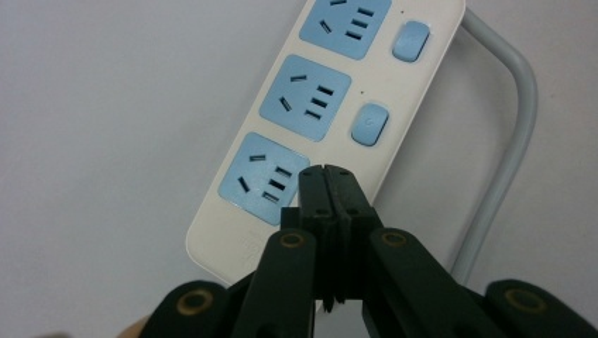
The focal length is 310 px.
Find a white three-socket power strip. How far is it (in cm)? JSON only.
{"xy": [342, 95], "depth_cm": 13.9}
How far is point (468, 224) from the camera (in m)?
0.147
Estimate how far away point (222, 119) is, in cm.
18.2
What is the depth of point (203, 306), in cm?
5.5
